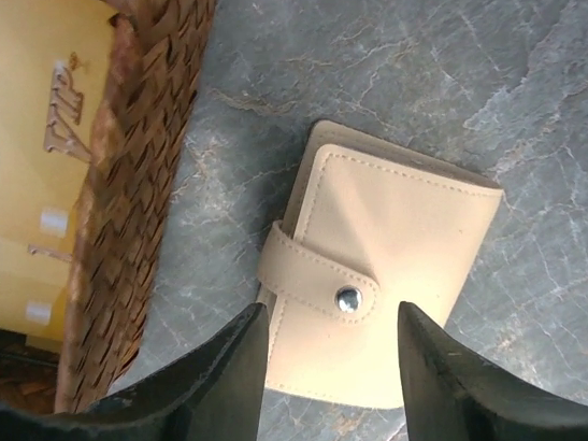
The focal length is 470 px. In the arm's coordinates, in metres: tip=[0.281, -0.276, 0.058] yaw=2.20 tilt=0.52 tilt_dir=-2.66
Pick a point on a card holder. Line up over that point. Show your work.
Card holder: pixel (372, 244)
Going straight down, the gripper lands at: (326, 284)
Gap right in the image ≈ 0.016 m
Gap up in the image ≈ 0.014 m
Image right, in the arm's axes = (cos(yaw), sin(yaw)) = (cos(2.20), sin(2.20)) = (-0.589, 0.808)
Image up, in the arm's axes = (-sin(yaw), cos(yaw)) = (-0.808, -0.589)
Move = gap right × image right + gap up × image up = 0.016 × (-0.589, 0.808) + 0.014 × (-0.808, -0.589) = (-0.021, 0.005) m
Target = tip + move = (0.281, -0.276) + (-0.021, 0.005) = (0.260, -0.271) m
Length of the move = √((-0.021)² + 0.005²) = 0.022 m
Lined up before the move (within 0.02 m)? 0.022 ≥ 0.02, so no
